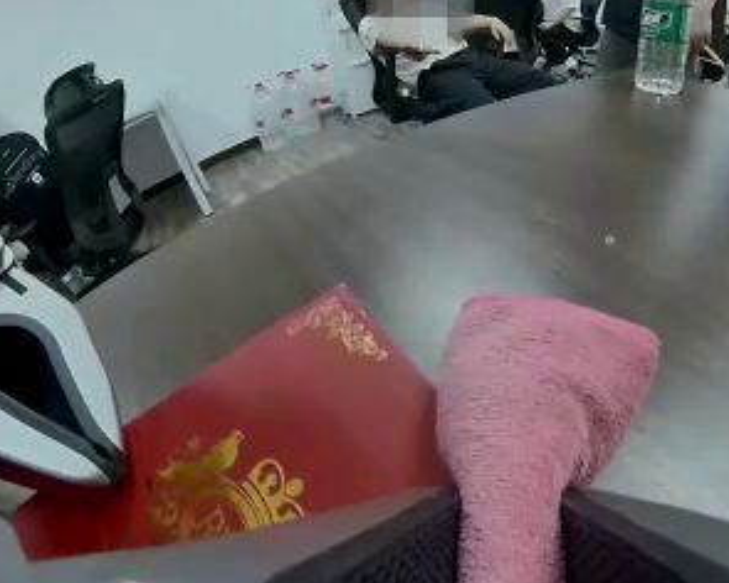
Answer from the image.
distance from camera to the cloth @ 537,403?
The range from the camera to the cloth @ 537,403 is 9.4 cm.
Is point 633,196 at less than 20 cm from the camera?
nope
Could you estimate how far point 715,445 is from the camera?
In camera coordinates, point 715,445 has a depth of 11.4 cm.
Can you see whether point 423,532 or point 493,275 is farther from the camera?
Of the two, point 423,532 and point 493,275, the farther is point 493,275.
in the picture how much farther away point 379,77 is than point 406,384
The depth gap between point 406,384 and the farther point 379,77 is 162.9 cm.
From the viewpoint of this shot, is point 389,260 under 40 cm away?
yep
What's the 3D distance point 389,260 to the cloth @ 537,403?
The direct distance between point 389,260 and the cloth @ 537,403 works out to 21.1 cm.
